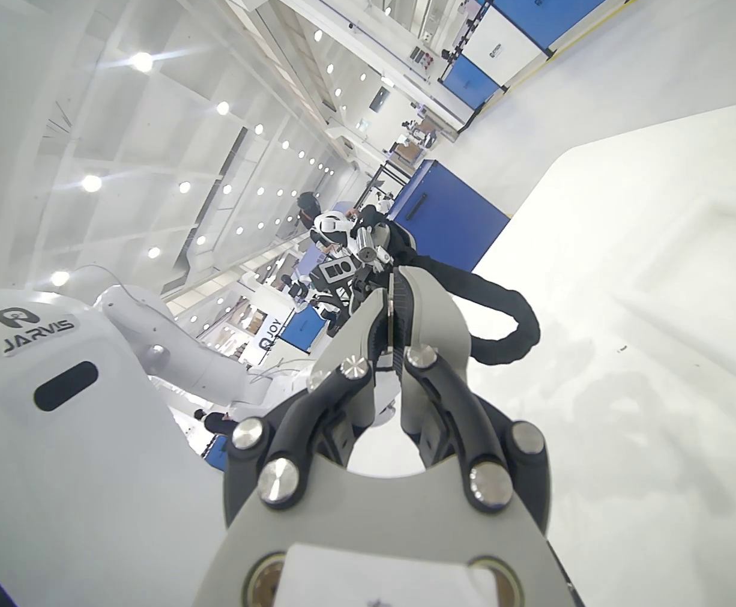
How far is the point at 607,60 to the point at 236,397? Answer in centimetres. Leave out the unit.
332.9
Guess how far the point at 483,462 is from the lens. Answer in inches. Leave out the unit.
2.5
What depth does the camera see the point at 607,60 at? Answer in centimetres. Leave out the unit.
199.0
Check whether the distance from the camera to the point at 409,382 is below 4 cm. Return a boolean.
False
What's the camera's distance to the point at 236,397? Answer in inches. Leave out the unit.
20.7
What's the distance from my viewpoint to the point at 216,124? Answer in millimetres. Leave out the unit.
4158
